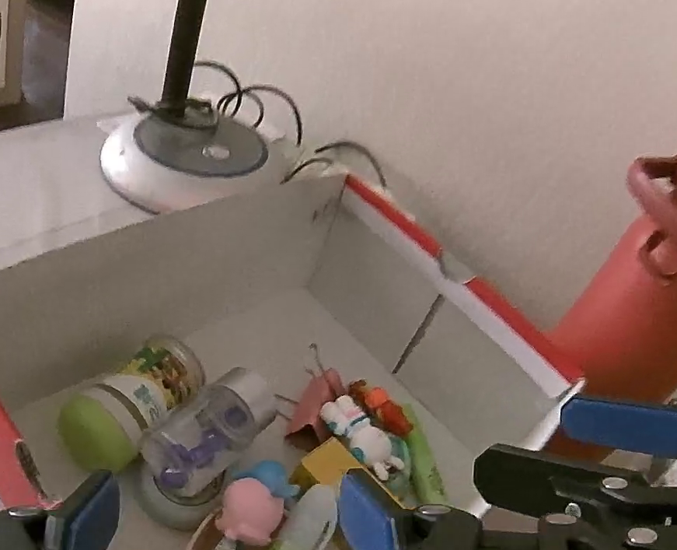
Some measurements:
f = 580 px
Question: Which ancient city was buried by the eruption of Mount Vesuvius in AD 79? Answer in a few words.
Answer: Pompeii

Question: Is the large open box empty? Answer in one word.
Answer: No

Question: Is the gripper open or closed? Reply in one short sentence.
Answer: The gripper is open, with its blue-tipped fingers spread apart.

Question: Camera distance of the surface at (x=471, y=316), in cm? Roughly is fine.
Answer: 35 cm

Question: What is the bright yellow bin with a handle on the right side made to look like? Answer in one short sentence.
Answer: The container with a handle on the right is red or pinkish-red, not yellow.

Question: So how far away from us is the green-capped jar located at (x=126, y=403) in this picture, in cm? Roughly is fine.
Answer: 27 cm

